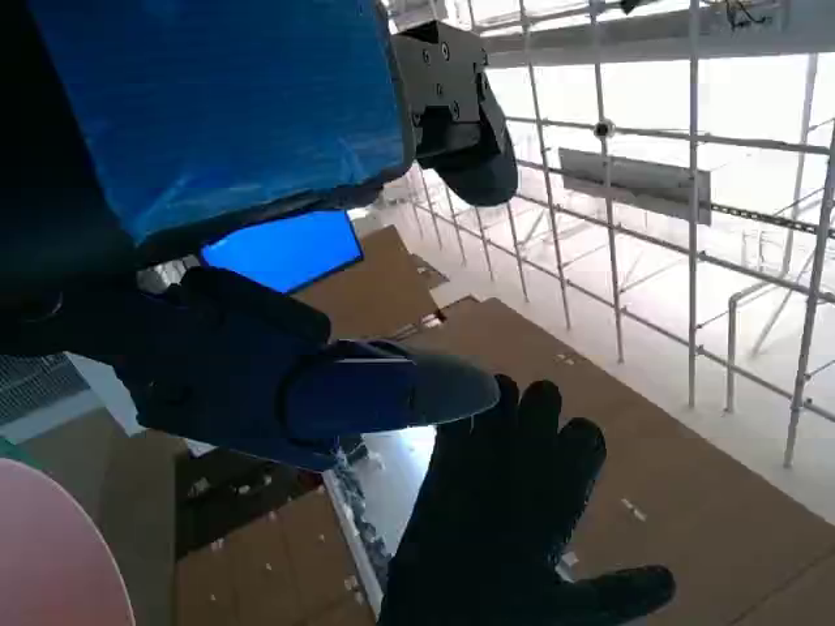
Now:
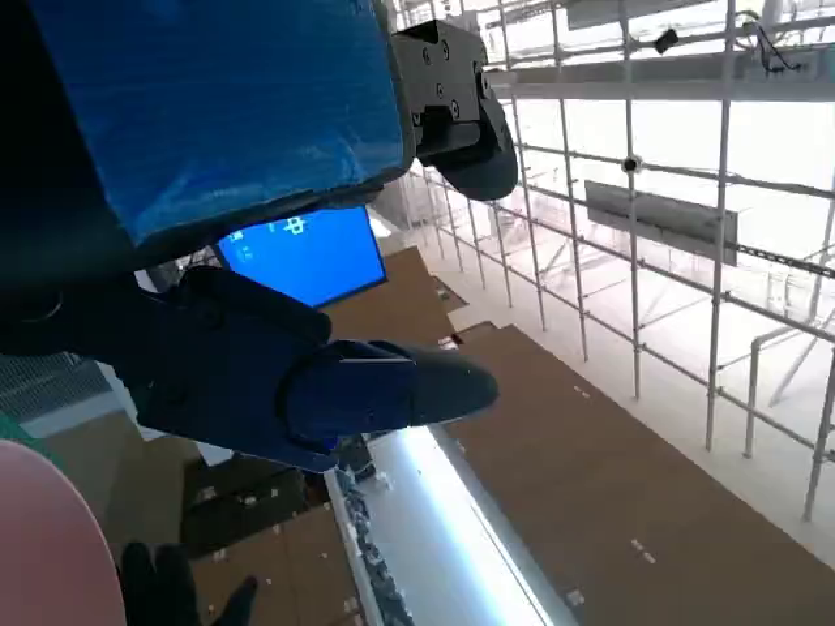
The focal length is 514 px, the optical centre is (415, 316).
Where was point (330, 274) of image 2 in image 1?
[305, 255]
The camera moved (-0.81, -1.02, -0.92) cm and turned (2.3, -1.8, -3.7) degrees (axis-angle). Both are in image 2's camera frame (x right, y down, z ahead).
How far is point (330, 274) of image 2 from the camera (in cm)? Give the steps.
Same point in image 1: (305, 255)
Lens distortion: small
Corrected for the turn = (305, 255) rotated by (-2.3, 1.8, 3.7) degrees = (326, 270)
Parallax in x = 326 − 330 = -4 px, too small to triangulate
Depth by eye ≈ 122.8 cm
